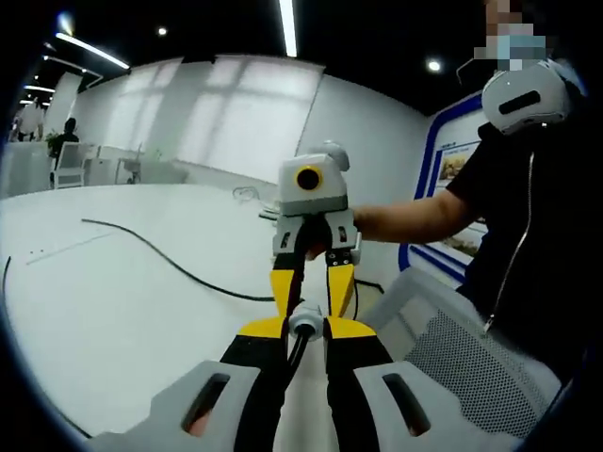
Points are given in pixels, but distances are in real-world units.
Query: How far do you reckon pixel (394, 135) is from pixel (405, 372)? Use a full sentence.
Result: Pixel (394, 135) and pixel (405, 372) are 2770 millimetres apart.
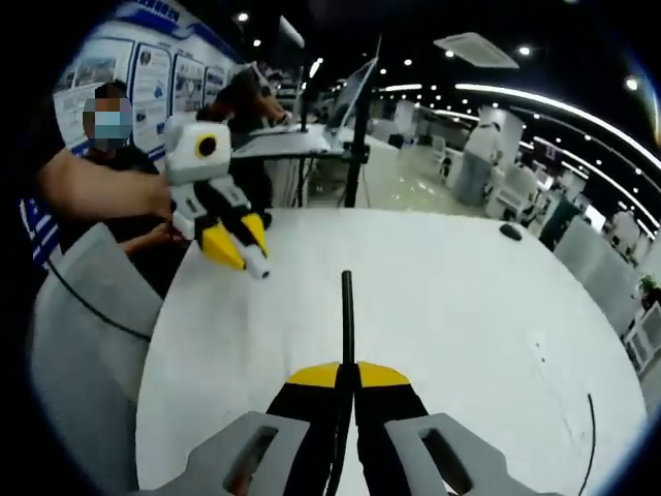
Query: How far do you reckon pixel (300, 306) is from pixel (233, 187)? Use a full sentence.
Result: Pixel (300, 306) and pixel (233, 187) are 195 millimetres apart.
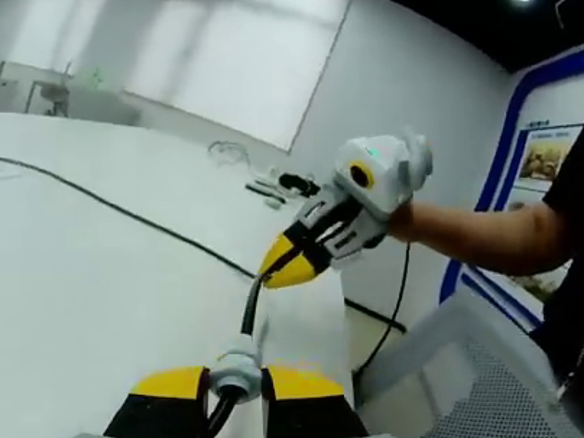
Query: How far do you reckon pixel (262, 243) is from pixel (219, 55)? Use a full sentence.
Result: Pixel (262, 243) and pixel (219, 55) are 2316 millimetres apart.
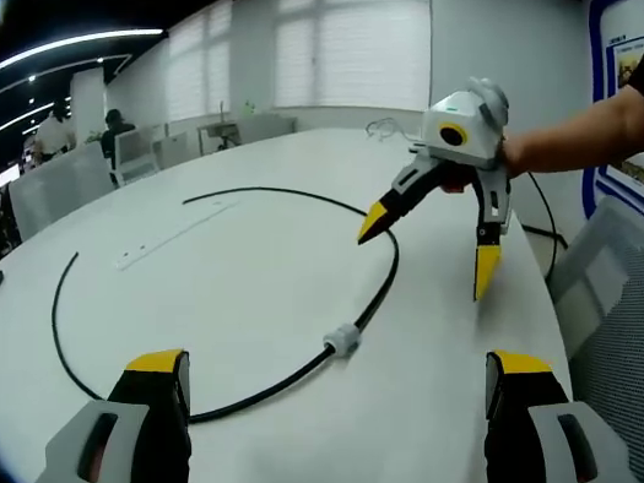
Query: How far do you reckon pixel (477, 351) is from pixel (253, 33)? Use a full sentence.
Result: Pixel (477, 351) and pixel (253, 33) are 3513 millimetres apart.
